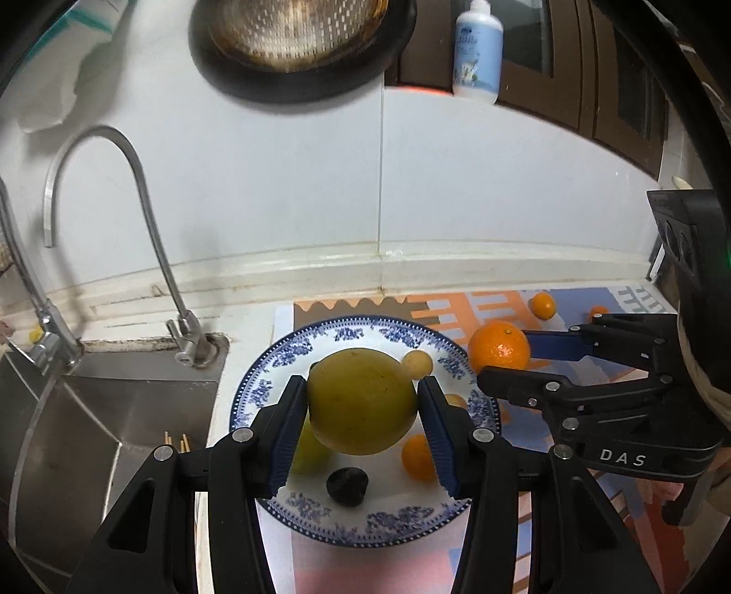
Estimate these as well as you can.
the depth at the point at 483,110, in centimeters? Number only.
24.1

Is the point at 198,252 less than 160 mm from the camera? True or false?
False.

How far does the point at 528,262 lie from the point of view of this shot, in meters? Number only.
0.367

